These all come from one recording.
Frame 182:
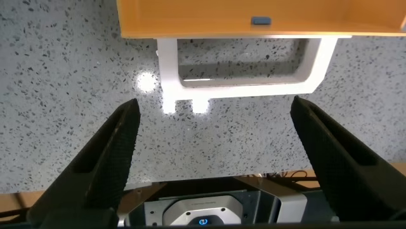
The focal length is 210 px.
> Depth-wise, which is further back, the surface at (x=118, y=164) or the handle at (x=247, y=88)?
handle at (x=247, y=88)
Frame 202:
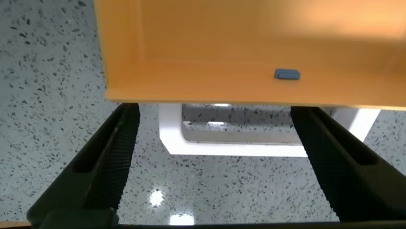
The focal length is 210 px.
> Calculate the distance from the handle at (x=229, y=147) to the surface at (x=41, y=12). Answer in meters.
0.15
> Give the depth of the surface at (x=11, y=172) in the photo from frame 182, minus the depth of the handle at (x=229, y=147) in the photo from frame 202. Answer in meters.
0.07
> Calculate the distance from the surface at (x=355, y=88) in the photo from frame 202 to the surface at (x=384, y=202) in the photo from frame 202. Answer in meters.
0.08
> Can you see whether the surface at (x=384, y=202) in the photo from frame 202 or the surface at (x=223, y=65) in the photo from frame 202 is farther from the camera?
surface at (x=223, y=65) in the photo from frame 202
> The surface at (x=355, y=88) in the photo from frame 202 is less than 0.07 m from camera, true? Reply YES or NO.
NO.
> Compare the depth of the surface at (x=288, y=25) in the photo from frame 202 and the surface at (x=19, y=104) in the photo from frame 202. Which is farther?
surface at (x=19, y=104) in the photo from frame 202
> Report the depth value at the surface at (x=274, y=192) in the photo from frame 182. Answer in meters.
0.36
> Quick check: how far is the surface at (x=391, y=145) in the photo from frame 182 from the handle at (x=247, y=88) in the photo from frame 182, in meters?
0.28
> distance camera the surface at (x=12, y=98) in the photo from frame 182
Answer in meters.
0.18
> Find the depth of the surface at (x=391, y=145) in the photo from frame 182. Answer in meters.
0.30
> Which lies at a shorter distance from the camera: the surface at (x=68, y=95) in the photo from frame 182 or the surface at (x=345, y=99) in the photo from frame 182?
surface at (x=68, y=95) in the photo from frame 182
